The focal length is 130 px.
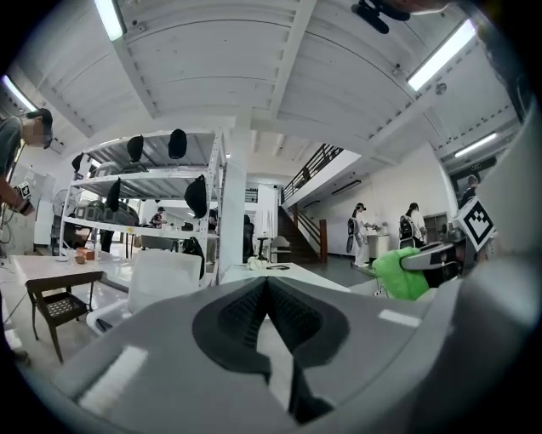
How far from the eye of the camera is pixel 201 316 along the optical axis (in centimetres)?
4.3

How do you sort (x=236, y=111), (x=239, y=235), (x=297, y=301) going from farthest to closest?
(x=236, y=111), (x=239, y=235), (x=297, y=301)

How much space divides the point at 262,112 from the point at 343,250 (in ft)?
14.746

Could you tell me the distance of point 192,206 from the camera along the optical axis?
69.6 centimetres

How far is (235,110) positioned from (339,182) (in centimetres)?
373.8

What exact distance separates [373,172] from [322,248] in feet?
9.110

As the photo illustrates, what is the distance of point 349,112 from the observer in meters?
1.558

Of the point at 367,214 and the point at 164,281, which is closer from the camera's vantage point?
the point at 164,281

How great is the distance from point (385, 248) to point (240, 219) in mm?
3510

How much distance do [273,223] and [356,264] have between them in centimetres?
255.4

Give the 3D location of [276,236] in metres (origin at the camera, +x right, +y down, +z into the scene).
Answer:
(0.157, 0.507, 3.358)

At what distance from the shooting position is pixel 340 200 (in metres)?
4.270

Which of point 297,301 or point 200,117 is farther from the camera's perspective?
point 200,117

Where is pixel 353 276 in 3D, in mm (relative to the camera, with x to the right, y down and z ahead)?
(1590, 1158, 2110)

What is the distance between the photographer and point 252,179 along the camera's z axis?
6026 mm

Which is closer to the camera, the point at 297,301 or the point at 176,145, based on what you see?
the point at 297,301

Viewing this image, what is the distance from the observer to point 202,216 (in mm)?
745

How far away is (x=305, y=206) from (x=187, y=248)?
5.293 metres

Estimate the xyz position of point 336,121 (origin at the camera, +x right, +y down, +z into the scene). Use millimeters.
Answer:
(1135, -1638, 1758)

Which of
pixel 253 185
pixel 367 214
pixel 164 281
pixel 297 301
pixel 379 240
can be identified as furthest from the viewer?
pixel 253 185

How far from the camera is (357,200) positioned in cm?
364.5

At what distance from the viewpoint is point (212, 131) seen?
86.0 cm

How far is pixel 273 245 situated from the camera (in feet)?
10.275
